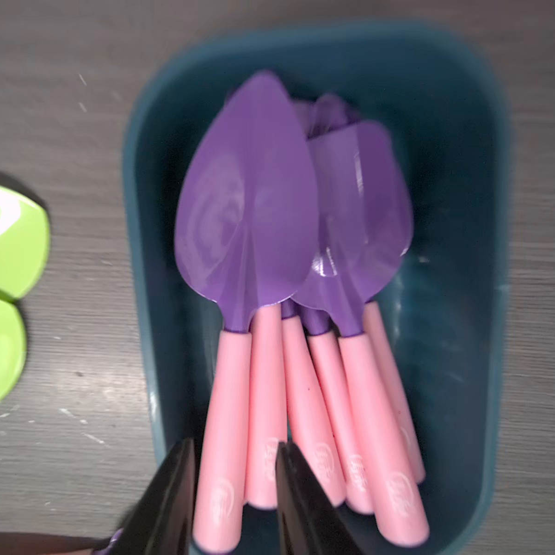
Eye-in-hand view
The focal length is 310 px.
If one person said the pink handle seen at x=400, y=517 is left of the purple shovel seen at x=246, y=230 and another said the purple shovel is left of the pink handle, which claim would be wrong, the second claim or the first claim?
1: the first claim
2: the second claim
1
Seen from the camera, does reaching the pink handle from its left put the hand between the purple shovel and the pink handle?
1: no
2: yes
2
